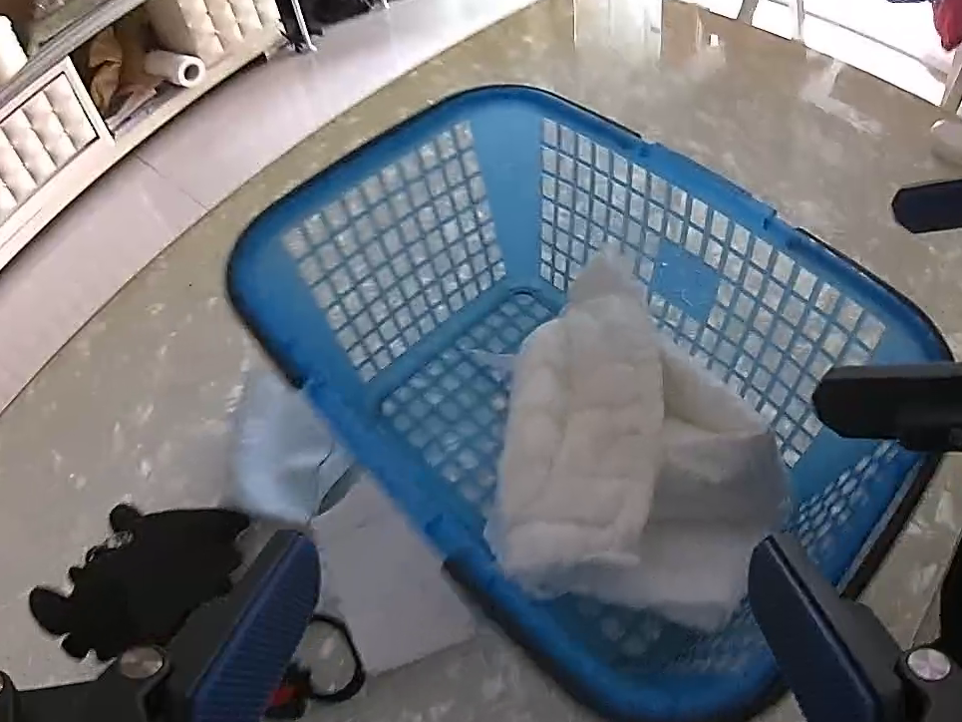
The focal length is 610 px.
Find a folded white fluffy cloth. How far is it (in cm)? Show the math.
Pixel: (591, 449)
Endpoints: (507, 408), (784, 468)
Size in the image = √((784 - 507)² + (468 - 408)²) = 283 px
True size ≈ 12.1 cm
Depth = focal length · true size / size in the image = 610 · 12.1 / 283 = 26.1 cm
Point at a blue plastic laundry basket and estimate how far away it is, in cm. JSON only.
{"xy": [362, 239], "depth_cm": 28.9}
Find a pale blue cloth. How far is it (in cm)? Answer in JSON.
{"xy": [282, 449], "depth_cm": 32.9}
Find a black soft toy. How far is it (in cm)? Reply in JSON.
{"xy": [143, 578], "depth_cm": 24.7}
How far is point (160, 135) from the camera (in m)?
1.36
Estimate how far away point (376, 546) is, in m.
0.30
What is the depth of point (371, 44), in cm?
150.0
